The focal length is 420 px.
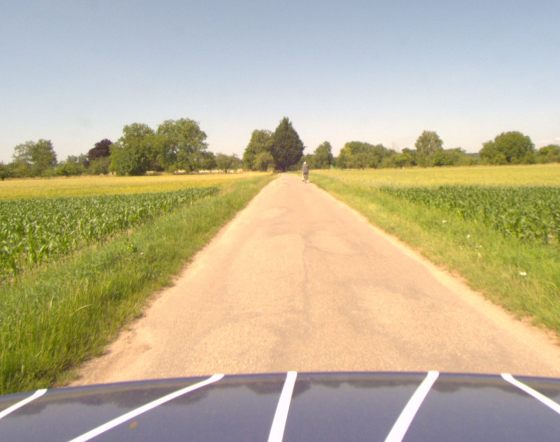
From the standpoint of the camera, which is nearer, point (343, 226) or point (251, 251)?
point (251, 251)

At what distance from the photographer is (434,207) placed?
50.1 feet

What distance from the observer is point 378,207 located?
43.5 ft

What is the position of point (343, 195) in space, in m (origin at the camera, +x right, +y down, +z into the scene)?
(2.86, -1.16, 18.55)

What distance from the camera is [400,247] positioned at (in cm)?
795

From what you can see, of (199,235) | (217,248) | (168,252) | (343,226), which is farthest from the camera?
(343,226)

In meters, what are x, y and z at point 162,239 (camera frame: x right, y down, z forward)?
(-2.32, 0.33, 8.50)

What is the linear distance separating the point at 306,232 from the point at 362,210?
4.28 m

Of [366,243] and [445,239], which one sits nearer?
[445,239]

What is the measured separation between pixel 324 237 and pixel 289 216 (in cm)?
385

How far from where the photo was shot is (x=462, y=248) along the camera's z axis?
708 centimetres

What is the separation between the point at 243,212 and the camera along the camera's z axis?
1486cm

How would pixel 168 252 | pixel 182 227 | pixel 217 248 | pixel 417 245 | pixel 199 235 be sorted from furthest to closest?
pixel 182 227, pixel 199 235, pixel 217 248, pixel 417 245, pixel 168 252

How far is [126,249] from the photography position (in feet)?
25.3

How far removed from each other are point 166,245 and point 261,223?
13.8 ft

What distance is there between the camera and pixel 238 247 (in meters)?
8.54

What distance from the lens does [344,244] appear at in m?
8.47

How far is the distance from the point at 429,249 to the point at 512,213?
6642mm

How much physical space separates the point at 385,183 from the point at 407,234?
1973 cm

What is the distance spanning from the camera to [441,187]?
82.4 ft

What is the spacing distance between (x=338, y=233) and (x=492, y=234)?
4355 mm

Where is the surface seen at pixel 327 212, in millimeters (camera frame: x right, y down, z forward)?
(1590, -294, 13890)

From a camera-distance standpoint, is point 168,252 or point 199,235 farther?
point 199,235
